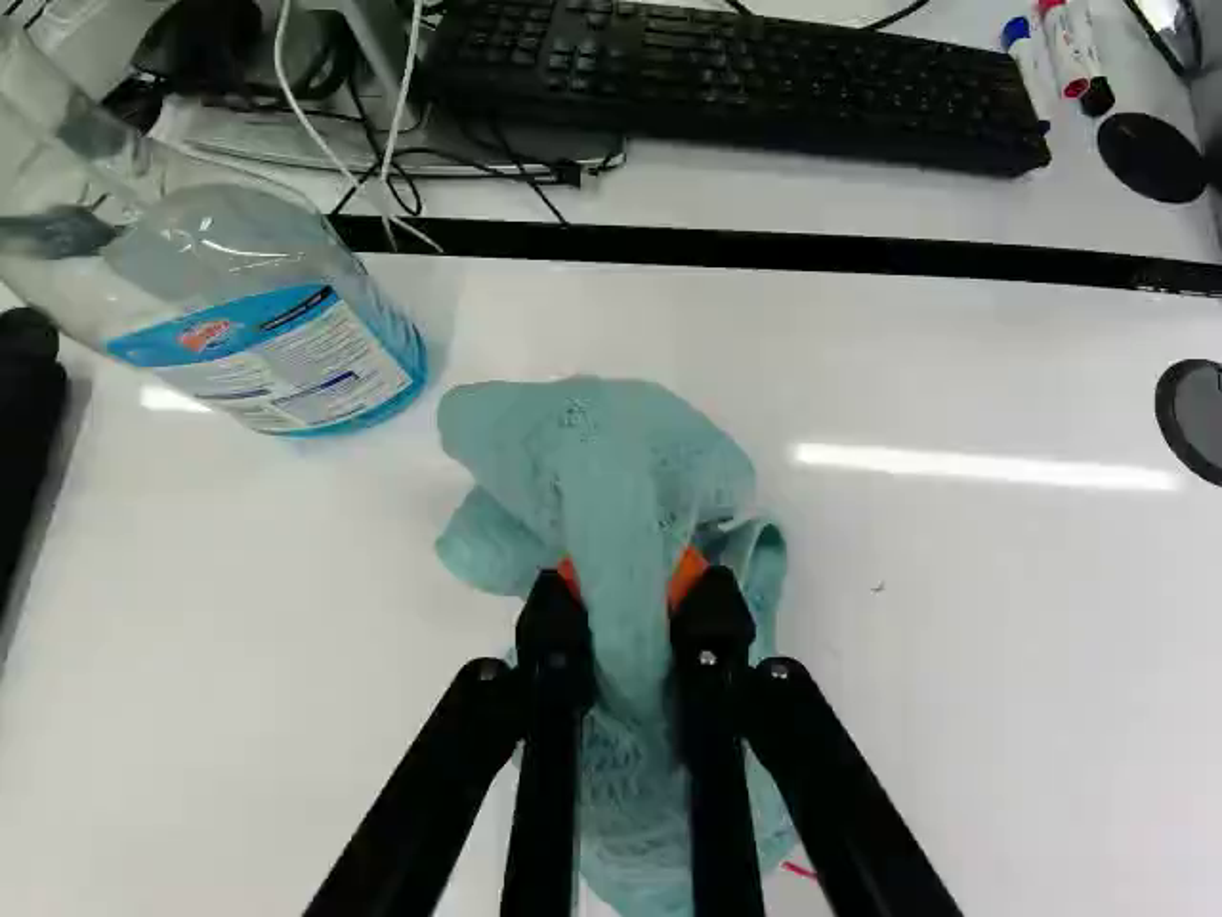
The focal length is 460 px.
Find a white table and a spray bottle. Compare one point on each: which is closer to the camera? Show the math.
White table: pixel (1033, 669), depth: about 25.3 cm
Spray bottle: pixel (316, 363), depth: about 22.3 cm
Compare the depths: 22.3 < 25.3
Answer: spray bottle
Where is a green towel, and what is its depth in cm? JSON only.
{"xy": [606, 447], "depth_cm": 12.7}
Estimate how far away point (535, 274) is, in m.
0.319
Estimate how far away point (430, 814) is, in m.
0.091
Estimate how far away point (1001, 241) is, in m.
0.318
